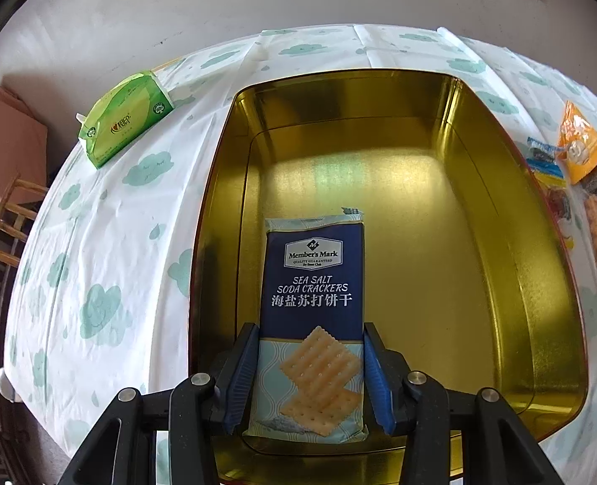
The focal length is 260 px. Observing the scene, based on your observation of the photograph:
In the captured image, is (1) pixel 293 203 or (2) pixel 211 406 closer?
(2) pixel 211 406

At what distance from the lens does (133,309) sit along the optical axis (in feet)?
0.521

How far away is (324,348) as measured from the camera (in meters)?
0.102

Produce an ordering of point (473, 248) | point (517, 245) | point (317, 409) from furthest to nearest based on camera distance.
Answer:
point (473, 248), point (517, 245), point (317, 409)

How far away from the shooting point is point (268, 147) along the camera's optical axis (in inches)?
7.77

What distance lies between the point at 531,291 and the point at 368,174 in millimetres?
130

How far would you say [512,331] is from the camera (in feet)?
0.344

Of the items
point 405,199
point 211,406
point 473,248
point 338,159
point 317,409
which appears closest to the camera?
point 211,406

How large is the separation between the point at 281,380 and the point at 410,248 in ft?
0.333

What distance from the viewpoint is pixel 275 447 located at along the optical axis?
0.103 metres

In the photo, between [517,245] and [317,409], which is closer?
[317,409]

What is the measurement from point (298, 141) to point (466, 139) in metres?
0.132

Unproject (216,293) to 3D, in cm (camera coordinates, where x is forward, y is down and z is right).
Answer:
(11.8, 2.4, -3.9)

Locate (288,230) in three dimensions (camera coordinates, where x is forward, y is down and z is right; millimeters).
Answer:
(137, -6, -5)

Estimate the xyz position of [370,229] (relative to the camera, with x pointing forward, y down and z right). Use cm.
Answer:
(15.2, -0.8, 4.3)

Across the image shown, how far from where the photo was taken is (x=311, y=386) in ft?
0.307

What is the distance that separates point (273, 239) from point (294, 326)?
1.88 inches

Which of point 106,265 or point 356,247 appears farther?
point 106,265

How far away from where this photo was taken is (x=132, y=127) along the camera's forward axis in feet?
0.838

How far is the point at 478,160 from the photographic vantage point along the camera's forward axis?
142mm

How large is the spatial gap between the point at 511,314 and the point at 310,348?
0.393 ft

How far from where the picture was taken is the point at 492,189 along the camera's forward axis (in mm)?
131

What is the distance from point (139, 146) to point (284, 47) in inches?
9.98
